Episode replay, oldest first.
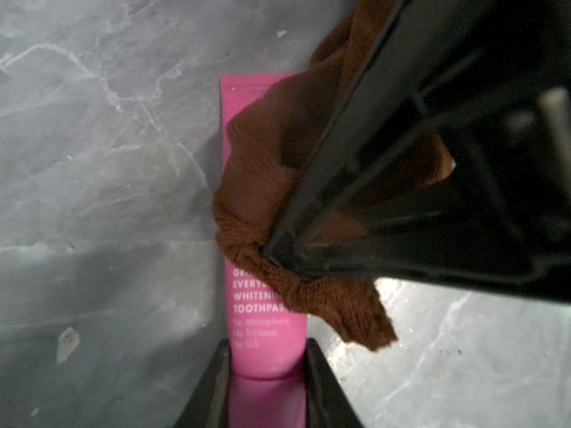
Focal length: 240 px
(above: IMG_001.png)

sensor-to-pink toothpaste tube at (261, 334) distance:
0.09 m
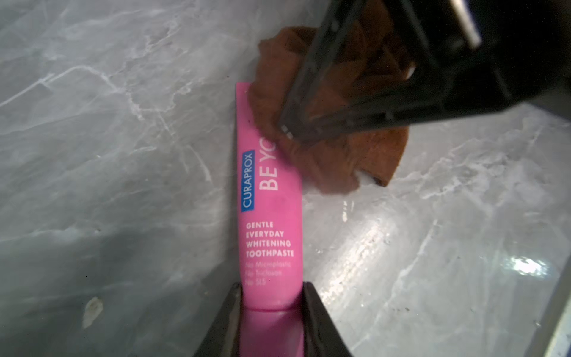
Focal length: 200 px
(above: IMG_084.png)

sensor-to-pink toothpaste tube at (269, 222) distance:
0.10 m
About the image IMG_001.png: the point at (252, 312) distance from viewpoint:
0.09 m
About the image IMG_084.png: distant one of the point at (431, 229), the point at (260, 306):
The point at (431, 229)
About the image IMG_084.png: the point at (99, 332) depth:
0.10 m
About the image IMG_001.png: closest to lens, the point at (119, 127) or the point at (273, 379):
The point at (273, 379)
